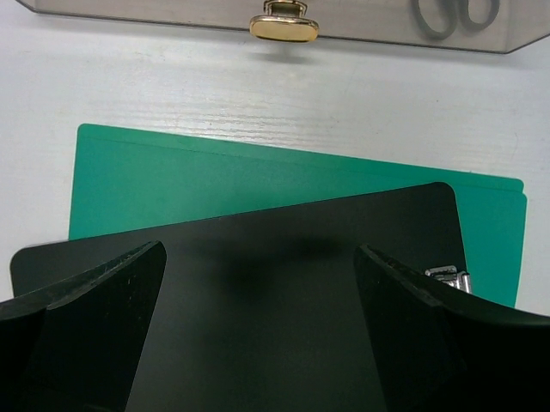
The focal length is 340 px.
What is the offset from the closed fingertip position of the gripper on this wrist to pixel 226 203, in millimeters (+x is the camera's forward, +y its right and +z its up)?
(80, -25, 22)

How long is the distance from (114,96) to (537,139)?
0.299m

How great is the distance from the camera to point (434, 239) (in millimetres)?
232

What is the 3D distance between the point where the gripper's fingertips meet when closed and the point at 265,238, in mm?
80

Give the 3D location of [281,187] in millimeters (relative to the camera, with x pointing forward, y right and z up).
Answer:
(231, 7, 16)

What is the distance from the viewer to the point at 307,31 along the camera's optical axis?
0.186 m

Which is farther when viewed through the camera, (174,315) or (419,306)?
(174,315)

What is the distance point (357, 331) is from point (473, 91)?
18.8 centimetres

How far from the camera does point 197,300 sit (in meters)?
0.228

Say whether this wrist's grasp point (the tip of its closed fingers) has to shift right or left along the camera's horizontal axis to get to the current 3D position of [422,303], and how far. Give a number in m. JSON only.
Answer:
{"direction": "right", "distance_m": 0.044}

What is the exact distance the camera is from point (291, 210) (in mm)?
230

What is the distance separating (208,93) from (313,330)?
17.7cm

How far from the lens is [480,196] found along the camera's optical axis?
237mm

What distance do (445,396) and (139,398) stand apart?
0.718ft

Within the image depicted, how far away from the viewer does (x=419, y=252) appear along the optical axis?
9.15 inches

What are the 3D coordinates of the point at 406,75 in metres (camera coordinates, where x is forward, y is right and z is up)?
(0.232, 0.094, 0.094)

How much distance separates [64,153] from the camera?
22.5cm

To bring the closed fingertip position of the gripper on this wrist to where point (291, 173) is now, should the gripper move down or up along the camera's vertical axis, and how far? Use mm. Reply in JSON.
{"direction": "up", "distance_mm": 43}

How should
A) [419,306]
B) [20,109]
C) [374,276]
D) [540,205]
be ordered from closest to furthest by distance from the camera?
[419,306]
[374,276]
[20,109]
[540,205]

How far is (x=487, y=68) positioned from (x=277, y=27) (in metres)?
0.157

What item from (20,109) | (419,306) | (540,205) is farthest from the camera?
(540,205)

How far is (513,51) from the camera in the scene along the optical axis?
9.22 inches

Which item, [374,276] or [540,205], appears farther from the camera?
[540,205]

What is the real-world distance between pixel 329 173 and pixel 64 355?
187 mm

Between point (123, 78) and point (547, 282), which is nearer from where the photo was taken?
point (123, 78)

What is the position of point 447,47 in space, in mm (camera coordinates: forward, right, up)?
(232, 123, 114)

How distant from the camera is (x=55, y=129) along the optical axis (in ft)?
0.734
